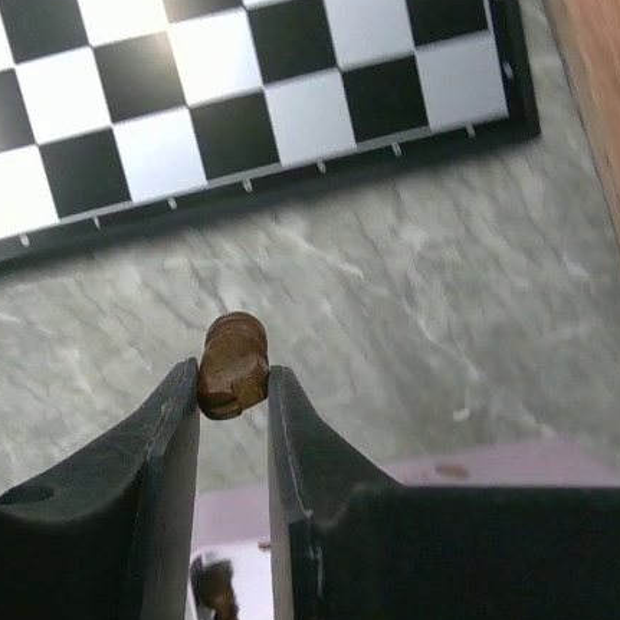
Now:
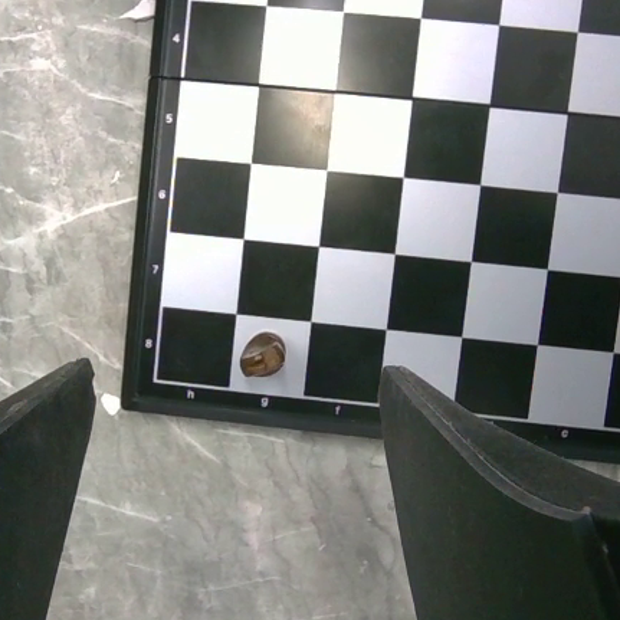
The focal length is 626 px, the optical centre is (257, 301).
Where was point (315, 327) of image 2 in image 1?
[43, 148]
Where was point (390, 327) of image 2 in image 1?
[114, 121]
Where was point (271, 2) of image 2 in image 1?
out of view
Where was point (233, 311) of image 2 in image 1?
out of view
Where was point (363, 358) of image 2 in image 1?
[100, 162]
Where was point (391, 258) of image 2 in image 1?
[88, 51]
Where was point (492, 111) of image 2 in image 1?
out of view
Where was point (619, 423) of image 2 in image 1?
[370, 136]
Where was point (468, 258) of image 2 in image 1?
[164, 25]
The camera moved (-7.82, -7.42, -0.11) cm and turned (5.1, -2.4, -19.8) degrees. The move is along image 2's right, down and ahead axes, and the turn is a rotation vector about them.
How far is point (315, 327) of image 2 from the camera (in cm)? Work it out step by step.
In image 1: (43, 148)
Lens distortion: small
Corrected for the turn = (43, 148) rotated by (-5.1, 2.4, 19.8) degrees = (128, 150)
Shift in x = 128 - 315 = -187 px
Pixels from centre = 128 - 257 = -129 px
Depth = (focal length × move right - pixels from centre × move ahead) / shift = (626 × (-7.82) - (-129) × (-0.11)) / (-187) = (-4895.32 - 14.19) / (-187) = -4909.51 / (-187) = 26.3 cm
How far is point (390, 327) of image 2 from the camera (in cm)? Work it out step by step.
In image 1: (114, 121)
Lens distortion: small
Corrected for the turn = (114, 121) rotated by (-5.1, 2.4, 19.8) degrees = (202, 148)
Shift in x = 202 - 390 = -188 px
Pixels from centre = 202 - 257 = -55 px
Depth = (focal length × move right - pixels from centre × move ahead) / shift = (626 × (-7.82) - (-55) × (-0.11)) / (-188) = (-4895.32 - 6.05) / (-188) = -4901.37 / (-188) = 26.1 cm
